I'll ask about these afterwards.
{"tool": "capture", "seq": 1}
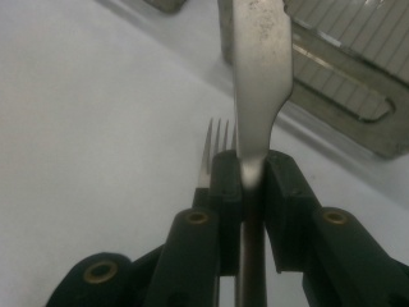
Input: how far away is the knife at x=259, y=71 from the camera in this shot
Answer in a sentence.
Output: That's 0.089 meters.
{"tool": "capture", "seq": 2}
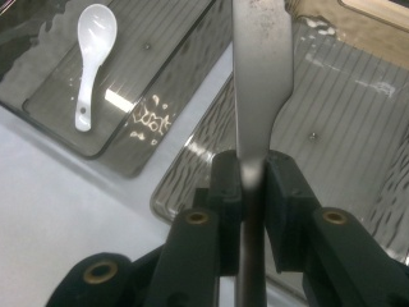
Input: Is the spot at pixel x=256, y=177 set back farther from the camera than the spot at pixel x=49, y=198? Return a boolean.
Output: False
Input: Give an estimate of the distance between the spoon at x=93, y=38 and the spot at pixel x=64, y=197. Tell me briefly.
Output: Best guess: 0.163 meters.
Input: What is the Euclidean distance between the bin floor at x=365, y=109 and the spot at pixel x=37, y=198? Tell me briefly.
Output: Around 0.326 meters.
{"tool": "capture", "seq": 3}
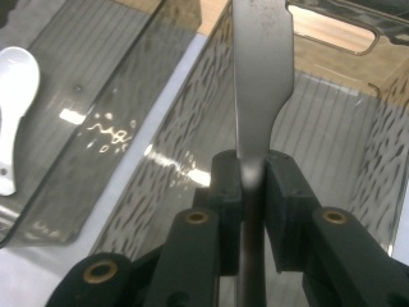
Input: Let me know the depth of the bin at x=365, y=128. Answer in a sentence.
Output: Its depth is about 0.248 meters.
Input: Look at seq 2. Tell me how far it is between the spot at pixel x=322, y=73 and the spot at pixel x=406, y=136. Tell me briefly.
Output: Straight line: 0.099 meters.
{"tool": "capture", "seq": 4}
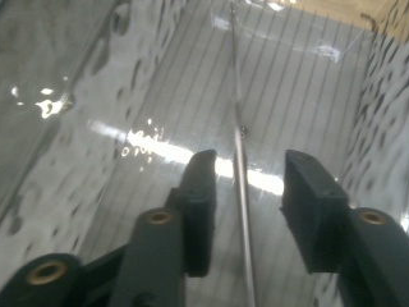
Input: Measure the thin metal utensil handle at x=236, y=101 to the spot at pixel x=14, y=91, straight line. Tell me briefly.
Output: Close to 0.134 meters.
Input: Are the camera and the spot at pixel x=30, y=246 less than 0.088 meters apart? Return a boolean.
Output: False
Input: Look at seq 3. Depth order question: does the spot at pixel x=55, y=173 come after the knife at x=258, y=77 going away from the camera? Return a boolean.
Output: True
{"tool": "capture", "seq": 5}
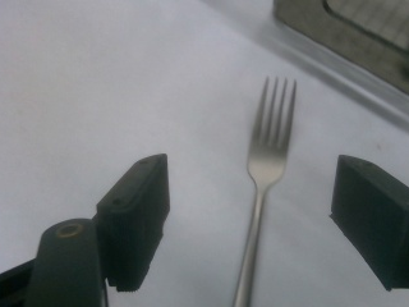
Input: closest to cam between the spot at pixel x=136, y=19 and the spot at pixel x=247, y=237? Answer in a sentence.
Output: The spot at pixel x=247, y=237 sits closer.
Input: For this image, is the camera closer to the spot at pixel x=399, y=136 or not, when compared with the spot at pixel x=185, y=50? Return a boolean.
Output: True
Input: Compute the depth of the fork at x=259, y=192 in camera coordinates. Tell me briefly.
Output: 0.171 meters.
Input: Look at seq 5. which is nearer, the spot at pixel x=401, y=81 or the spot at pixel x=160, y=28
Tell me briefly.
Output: Going with the spot at pixel x=401, y=81.
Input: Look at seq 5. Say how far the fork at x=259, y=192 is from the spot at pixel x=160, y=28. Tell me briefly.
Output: ~0.137 meters
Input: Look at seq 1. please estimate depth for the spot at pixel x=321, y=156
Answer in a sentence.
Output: Its depth is about 0.193 meters.
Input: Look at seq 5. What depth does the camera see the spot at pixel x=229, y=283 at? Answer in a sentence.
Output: I'd say 0.164 meters.
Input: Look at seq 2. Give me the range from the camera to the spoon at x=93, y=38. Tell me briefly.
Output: About 0.296 meters.
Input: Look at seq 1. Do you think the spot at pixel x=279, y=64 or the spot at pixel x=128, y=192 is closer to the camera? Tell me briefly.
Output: Should be the spot at pixel x=279, y=64.
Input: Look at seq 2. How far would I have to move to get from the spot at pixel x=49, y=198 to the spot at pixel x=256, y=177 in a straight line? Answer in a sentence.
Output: That's roughly 0.249 meters.
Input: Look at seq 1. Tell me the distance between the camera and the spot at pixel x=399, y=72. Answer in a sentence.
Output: The spot at pixel x=399, y=72 sits about 0.200 meters away.
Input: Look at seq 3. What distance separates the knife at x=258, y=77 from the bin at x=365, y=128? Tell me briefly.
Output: About 0.207 meters apart.
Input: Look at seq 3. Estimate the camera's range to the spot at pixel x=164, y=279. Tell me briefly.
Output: 0.049 meters, roughly.
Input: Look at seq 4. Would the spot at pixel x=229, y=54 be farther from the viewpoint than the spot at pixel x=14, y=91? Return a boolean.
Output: True
